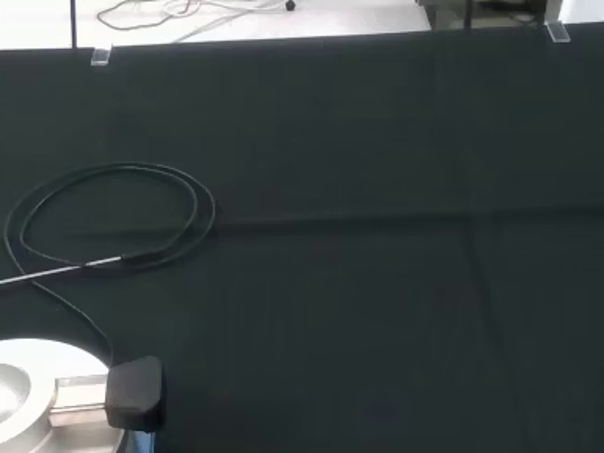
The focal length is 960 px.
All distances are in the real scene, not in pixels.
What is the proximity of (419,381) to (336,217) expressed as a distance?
0.197 metres

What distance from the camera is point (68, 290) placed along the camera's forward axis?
0.742m

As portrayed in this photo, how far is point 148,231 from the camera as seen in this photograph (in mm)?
800

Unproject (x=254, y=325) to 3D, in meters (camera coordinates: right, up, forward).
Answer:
(-0.035, -0.074, 0.709)

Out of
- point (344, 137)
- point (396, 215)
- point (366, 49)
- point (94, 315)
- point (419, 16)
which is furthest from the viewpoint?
point (419, 16)

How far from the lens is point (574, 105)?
947 millimetres

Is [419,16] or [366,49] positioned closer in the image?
[366,49]

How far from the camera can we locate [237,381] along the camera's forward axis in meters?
0.665

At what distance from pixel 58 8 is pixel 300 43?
1893mm

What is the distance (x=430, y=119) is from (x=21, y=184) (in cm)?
38.6

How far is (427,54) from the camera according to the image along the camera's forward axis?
40.72 inches

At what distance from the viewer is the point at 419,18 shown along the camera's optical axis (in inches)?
106.98

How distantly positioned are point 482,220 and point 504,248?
40 millimetres

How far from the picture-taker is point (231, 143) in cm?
90.2

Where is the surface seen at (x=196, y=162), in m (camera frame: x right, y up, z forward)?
(-0.096, 0.059, 0.878)

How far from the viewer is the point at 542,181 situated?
2.783 ft

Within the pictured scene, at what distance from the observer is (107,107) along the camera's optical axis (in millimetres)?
956

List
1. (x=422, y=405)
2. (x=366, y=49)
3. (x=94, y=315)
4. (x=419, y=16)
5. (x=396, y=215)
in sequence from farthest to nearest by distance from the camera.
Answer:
1. (x=419, y=16)
2. (x=366, y=49)
3. (x=396, y=215)
4. (x=94, y=315)
5. (x=422, y=405)

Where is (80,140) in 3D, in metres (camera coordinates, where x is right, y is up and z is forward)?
(-0.208, 0.081, 0.908)

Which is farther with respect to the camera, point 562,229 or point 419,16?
point 419,16

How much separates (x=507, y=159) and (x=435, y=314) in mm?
222

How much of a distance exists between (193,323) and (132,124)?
289mm
